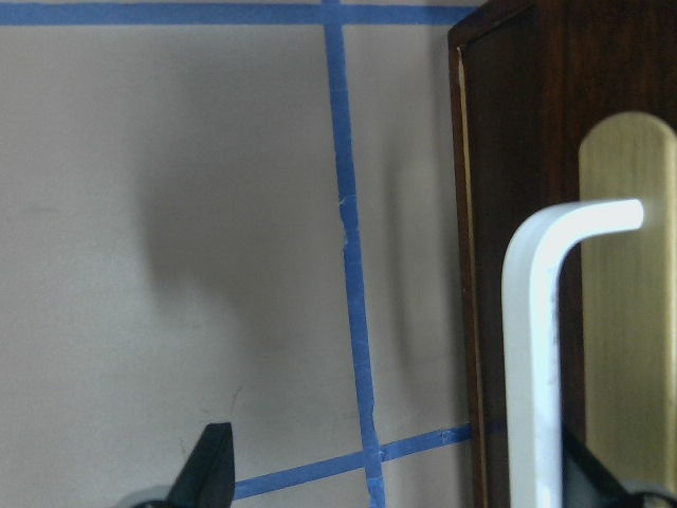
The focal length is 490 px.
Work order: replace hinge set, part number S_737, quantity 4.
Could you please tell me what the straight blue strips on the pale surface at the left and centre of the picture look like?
They look like strips of blue tape.
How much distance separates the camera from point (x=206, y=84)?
238 mm.
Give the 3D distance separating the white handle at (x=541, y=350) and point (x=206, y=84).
Best guess: 192 mm.
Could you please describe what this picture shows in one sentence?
A close-up view shows a white handle on a gold-coloured plate fixed to a dark wooden surface, beside a pale surface marked with blue lines, with dark gripper parts at the bottom edge.
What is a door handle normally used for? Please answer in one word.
Opening
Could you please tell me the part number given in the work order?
Part number S_737
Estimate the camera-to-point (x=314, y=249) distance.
About 260 mm.
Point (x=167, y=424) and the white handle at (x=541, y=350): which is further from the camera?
Point (x=167, y=424) is deeper.
